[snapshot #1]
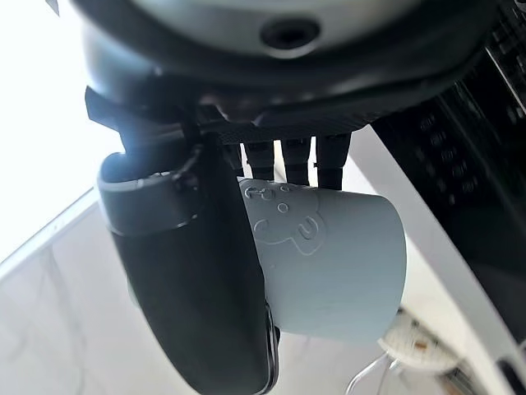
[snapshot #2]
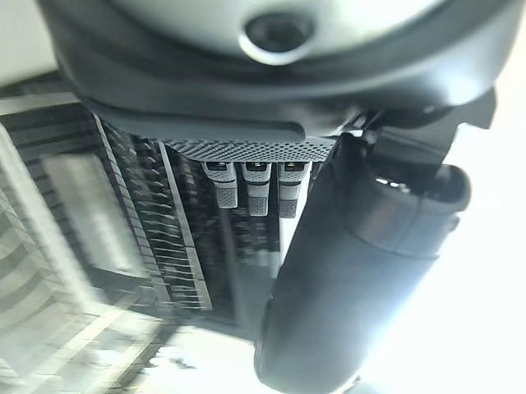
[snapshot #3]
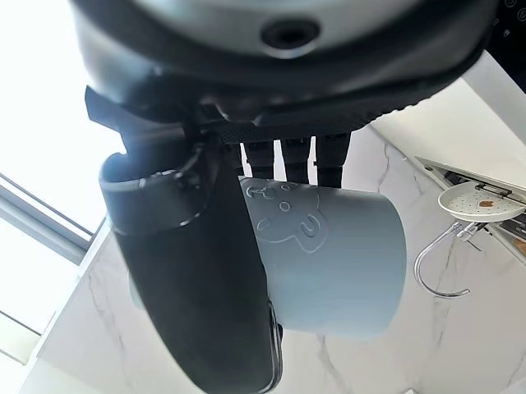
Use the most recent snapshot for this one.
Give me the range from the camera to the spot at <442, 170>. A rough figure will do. 65 cm
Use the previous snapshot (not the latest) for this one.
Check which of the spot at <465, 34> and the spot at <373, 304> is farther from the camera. the spot at <373, 304>
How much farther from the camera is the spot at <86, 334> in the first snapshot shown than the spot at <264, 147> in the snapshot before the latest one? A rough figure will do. 62 cm
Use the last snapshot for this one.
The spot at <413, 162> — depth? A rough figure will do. 74 cm
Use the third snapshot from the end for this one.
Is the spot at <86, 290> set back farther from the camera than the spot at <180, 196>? yes
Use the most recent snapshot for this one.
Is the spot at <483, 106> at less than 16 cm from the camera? no
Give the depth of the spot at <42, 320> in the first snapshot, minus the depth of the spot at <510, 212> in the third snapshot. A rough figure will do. 24 cm
